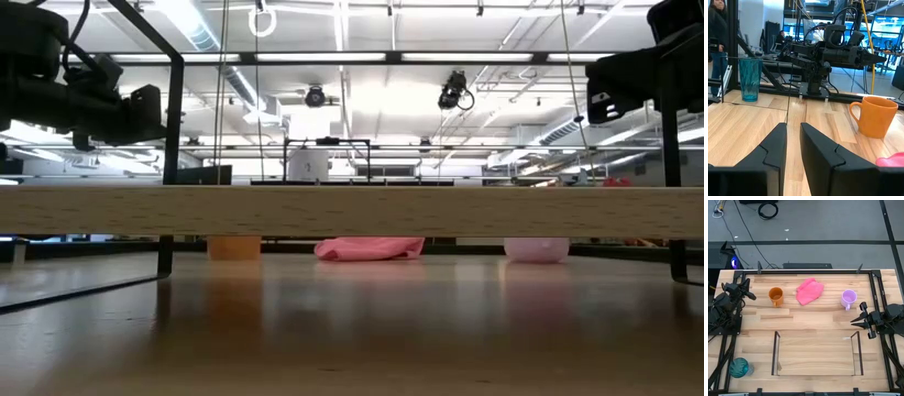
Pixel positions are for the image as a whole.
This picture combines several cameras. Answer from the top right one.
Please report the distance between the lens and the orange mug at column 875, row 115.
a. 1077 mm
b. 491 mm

b

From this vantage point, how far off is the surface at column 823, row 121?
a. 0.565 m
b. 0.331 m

a

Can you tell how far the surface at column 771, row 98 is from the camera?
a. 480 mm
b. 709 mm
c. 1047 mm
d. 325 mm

b

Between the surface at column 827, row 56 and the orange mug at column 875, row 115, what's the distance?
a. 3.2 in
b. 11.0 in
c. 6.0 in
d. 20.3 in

b

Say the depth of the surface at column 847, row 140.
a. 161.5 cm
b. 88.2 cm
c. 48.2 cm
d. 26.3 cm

c

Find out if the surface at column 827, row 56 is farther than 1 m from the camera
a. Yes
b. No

b

